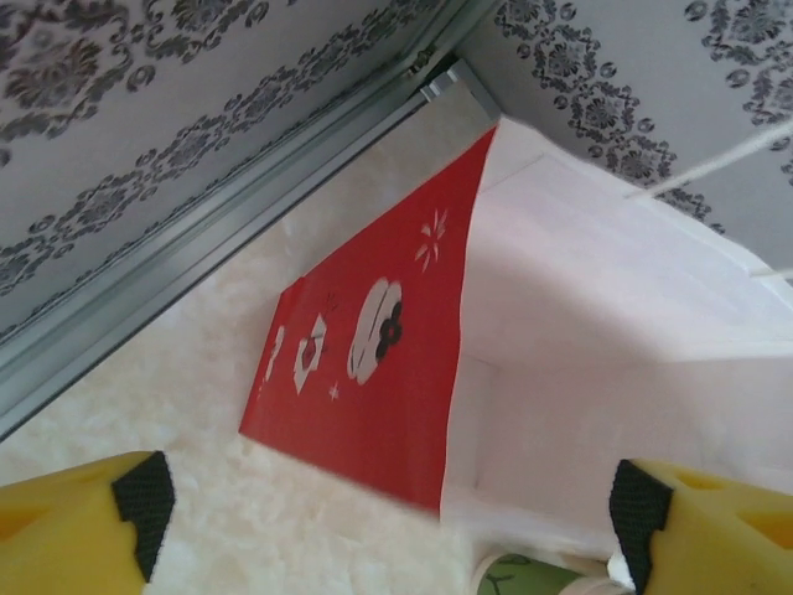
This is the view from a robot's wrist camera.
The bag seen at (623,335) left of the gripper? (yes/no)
no
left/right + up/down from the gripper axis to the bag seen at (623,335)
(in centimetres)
13.5 to the right, 7.0 down
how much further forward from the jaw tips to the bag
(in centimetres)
17.8
